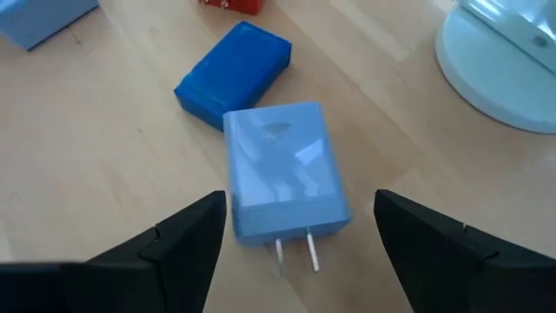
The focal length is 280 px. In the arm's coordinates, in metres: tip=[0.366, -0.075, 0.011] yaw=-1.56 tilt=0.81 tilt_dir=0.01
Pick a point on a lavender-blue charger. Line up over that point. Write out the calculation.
Lavender-blue charger: at (287, 169)
Going straight down, the gripper lands at: (304, 202)
Offset right in the image ≈ -0.007 m
Offset up in the image ≈ 0.013 m
Image right, in the arm's axes = (cos(yaw), sin(yaw)) = (cos(-1.56), sin(-1.56)) = (0.011, -1.000)
Image up, in the arm's axes = (-sin(yaw), cos(yaw)) = (1.000, 0.011)
Move = offset right * image right + offset up * image up = -0.007 * (0.011, -1.000) + 0.013 * (1.000, 0.011) = (0.013, 0.007) m
Goal = tip + move = (0.366, -0.075) + (0.013, 0.007) = (0.379, -0.068) m
Distance to move = sqrt(0.013^2 + 0.007^2) = 0.015 m
Lined up to begin with (within 0.02 m)? 0.015 < 0.02, so yes
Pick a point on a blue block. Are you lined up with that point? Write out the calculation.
Blue block: at (234, 72)
Going straight down, the gripper lands at: (304, 202)
Offset right in the image ≈ -0.033 m
Offset up in the image ≈ 0.071 m
Image right, in the arm's axes = (cos(yaw), sin(yaw)) = (cos(-1.56), sin(-1.56)) = (0.011, -1.000)
Image up, in the arm's axes = (-sin(yaw), cos(yaw)) = (1.000, 0.011)
Move = offset right * image right + offset up * image up = -0.033 * (0.011, -1.000) + 0.071 * (1.000, 0.011) = (0.071, 0.034) m
Goal = tip + move = (0.366, -0.075) + (0.071, 0.034) = (0.437, -0.041) m
Distance to move = sqrt(0.071^2 + 0.034^2) = 0.079 m
Lined up (within 0.02 m)? 0.079 >= 0.02, so no
